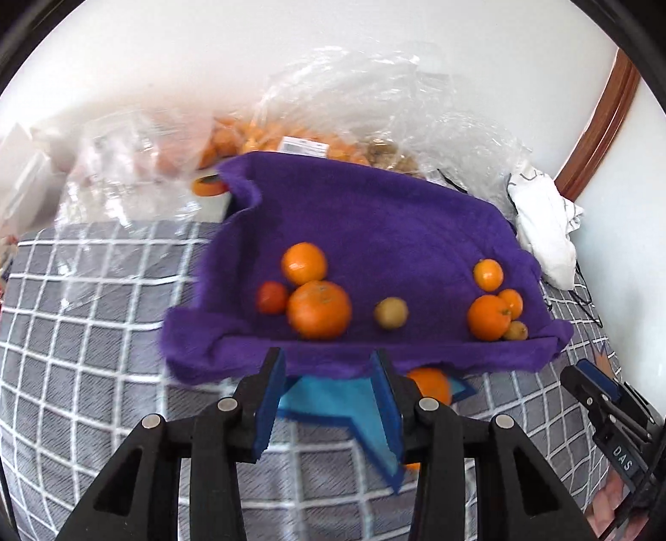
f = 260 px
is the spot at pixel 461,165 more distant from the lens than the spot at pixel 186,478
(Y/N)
Y
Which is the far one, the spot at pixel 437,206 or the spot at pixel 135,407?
the spot at pixel 437,206
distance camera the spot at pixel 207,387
145 mm
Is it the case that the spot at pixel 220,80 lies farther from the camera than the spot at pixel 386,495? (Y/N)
Y
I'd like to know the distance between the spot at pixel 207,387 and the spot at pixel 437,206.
308 mm
